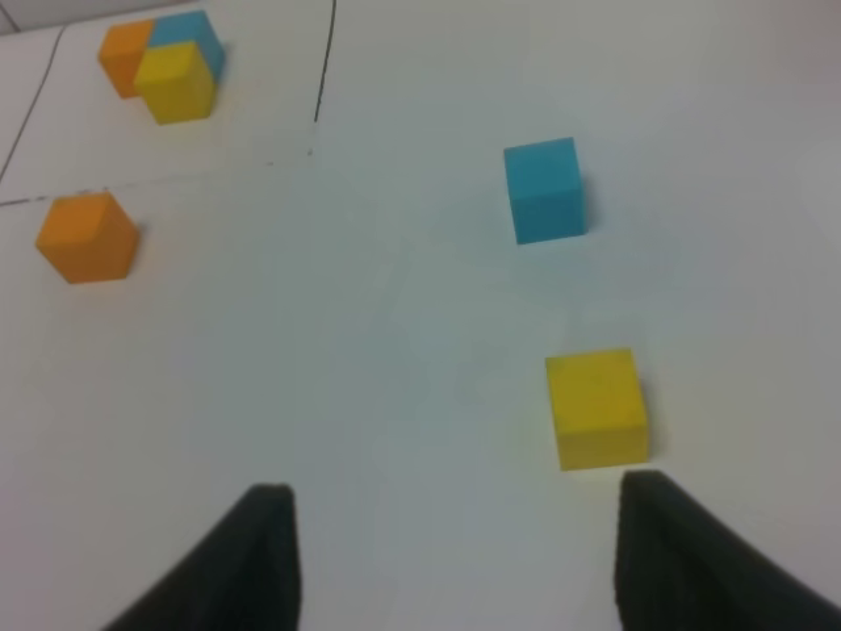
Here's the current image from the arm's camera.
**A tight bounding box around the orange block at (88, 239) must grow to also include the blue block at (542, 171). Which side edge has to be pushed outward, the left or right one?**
right

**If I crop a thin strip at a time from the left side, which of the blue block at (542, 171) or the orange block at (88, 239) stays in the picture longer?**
the blue block

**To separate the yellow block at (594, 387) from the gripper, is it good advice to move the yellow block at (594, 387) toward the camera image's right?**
yes

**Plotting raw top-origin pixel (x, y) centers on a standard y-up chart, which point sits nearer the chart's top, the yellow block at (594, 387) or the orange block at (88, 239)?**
the yellow block

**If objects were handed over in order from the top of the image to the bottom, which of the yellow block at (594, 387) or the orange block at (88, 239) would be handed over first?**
the orange block

